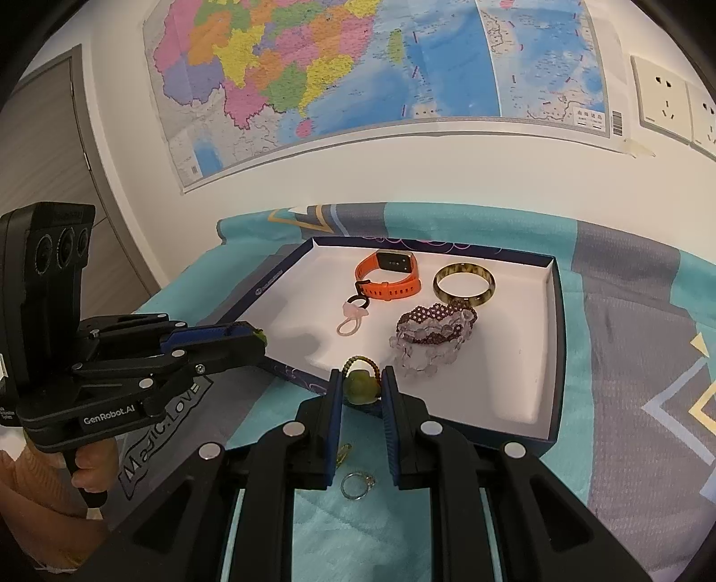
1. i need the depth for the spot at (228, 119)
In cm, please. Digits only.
38.3
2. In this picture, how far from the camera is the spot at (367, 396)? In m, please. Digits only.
0.118
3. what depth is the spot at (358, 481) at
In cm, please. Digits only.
14.5
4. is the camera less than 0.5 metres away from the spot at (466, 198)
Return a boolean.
True
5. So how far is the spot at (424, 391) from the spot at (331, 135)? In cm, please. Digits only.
35.0
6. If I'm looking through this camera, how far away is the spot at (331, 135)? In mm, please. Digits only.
332
